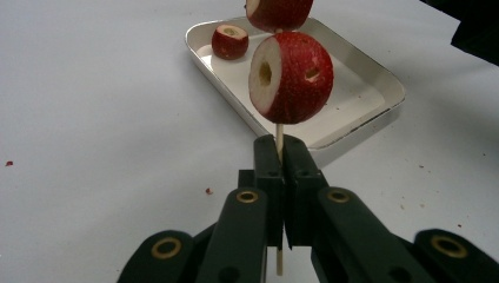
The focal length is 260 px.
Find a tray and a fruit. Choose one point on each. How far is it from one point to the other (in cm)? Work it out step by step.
Tray: pixel (367, 93), depth ≈ 22.6 cm
Fruit: pixel (292, 76), depth ≈ 7.1 cm
Offset across the image ≈ 9.7 cm
Depth offset = 22.6 - 7.1 = 15.5 cm
Distance = sqrt(offset across the image^2 + depth offset^2) = sqrt(9.7^2 + 15.5^2) = 18.3 cm
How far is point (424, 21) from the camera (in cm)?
39.1
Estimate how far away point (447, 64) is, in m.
0.308
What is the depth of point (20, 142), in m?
0.136
